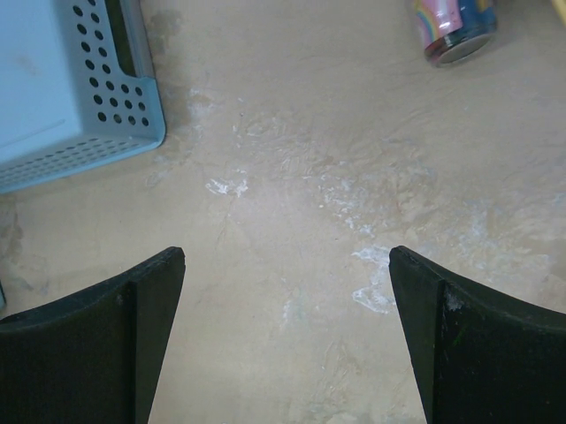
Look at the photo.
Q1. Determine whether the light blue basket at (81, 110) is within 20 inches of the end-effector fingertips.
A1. yep

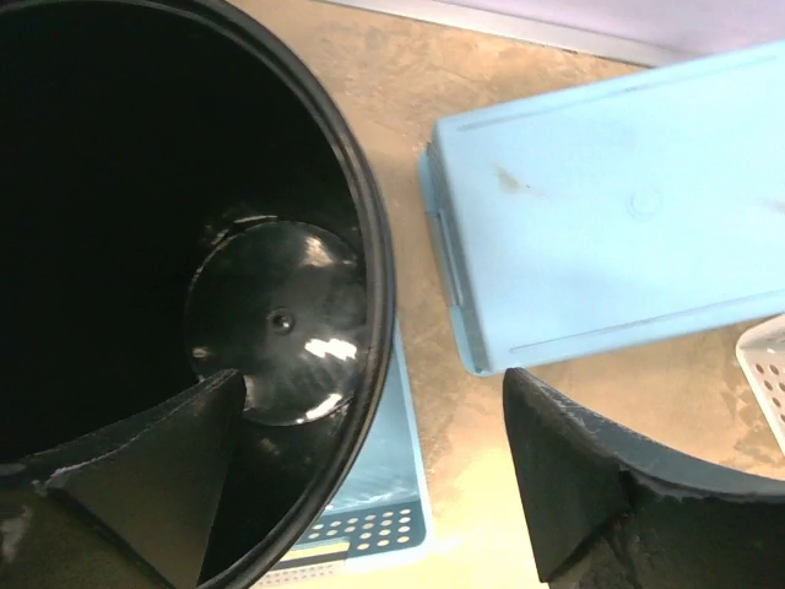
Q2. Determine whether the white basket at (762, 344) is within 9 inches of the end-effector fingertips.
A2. nope

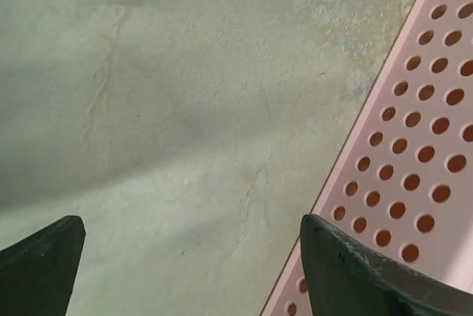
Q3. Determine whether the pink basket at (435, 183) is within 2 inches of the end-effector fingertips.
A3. nope

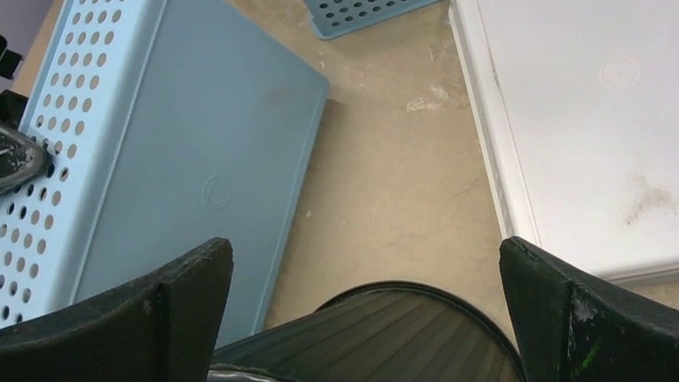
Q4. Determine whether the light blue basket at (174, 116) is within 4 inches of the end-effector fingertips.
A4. nope

